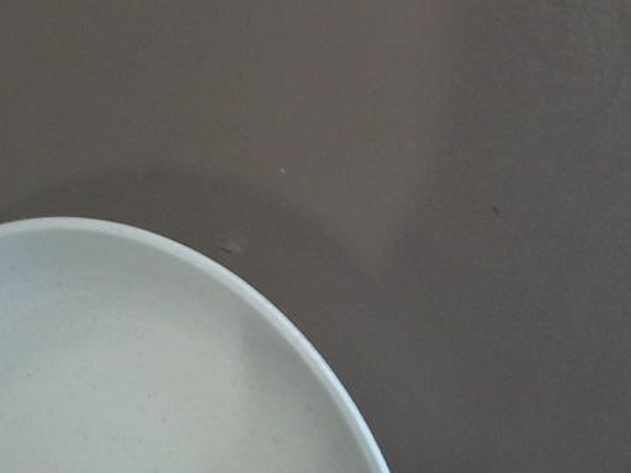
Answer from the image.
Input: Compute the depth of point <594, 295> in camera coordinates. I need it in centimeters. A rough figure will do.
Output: I'd say 19 centimeters.
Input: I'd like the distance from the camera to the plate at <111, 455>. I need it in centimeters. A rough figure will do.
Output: 20 centimeters, roughly.
